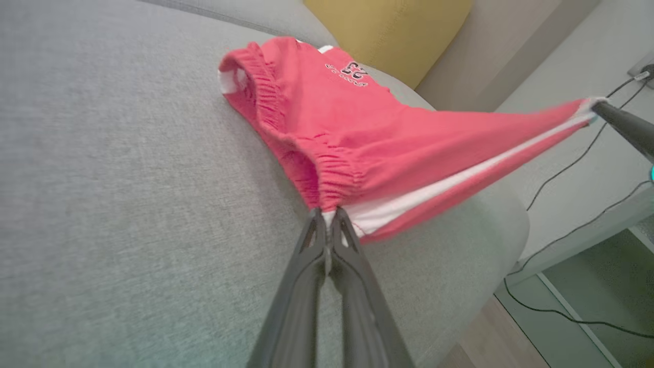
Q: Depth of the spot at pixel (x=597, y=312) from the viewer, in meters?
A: 0.725
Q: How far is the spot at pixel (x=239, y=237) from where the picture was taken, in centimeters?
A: 14.3
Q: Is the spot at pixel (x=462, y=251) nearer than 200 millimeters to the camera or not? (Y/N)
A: N
